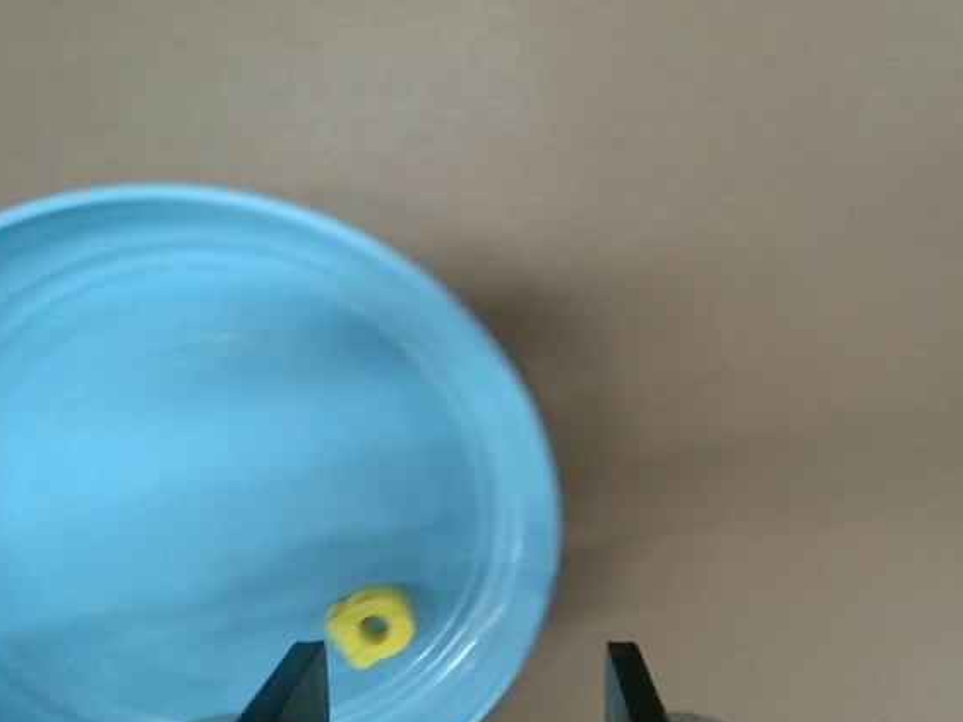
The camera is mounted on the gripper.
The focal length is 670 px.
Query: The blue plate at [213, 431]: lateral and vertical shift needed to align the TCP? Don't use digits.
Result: left three inches, up two inches
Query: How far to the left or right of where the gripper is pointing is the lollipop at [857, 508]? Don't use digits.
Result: no lollipop in view
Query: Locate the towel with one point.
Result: can't see any towel
